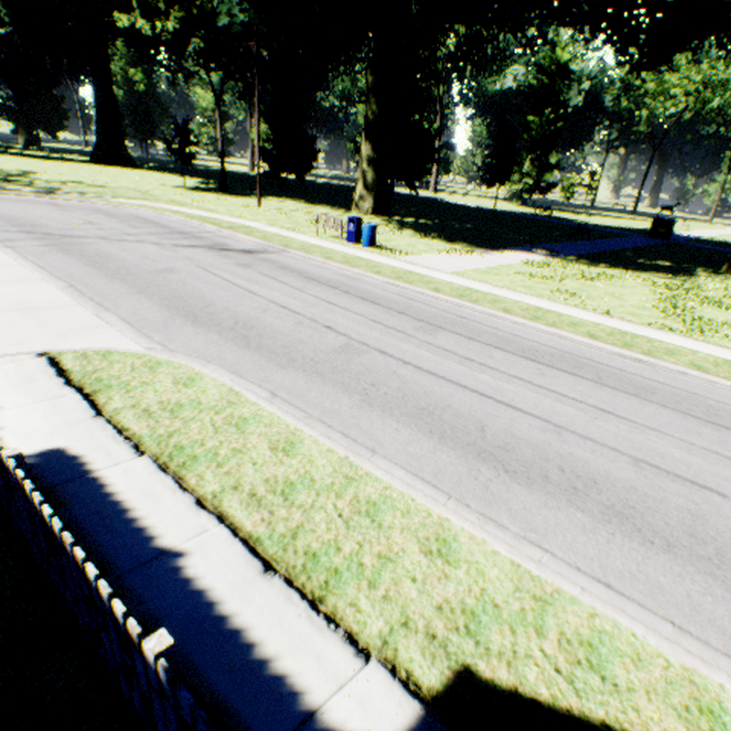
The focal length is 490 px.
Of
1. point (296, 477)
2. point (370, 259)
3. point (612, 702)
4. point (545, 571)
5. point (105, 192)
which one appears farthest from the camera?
point (105, 192)

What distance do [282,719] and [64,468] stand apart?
418cm

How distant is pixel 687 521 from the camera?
19.7 ft

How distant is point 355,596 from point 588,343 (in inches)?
421

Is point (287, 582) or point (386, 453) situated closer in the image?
point (287, 582)

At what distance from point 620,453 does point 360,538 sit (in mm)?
4812

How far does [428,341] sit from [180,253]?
1100cm

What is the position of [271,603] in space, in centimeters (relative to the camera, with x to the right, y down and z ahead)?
(-84, 217, 430)

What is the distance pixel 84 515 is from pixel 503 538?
182 inches

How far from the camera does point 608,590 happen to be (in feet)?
15.9

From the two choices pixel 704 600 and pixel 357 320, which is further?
pixel 357 320

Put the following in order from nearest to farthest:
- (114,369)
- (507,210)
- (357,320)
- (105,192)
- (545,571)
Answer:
1. (545,571)
2. (114,369)
3. (357,320)
4. (105,192)
5. (507,210)

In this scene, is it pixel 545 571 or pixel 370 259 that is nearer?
pixel 545 571

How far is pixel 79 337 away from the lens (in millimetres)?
10019

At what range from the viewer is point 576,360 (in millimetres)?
11540

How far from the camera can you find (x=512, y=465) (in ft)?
22.8

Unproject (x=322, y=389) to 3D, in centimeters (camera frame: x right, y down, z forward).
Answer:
(-76, 45, 885)

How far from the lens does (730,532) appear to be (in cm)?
585

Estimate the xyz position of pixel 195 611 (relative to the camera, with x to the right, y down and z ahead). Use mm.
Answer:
(-1481, 2160, 4181)

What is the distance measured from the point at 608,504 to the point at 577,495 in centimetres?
40

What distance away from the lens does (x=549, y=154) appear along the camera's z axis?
64432 mm

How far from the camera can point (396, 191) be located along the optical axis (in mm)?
71933

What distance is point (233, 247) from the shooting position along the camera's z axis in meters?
20.5
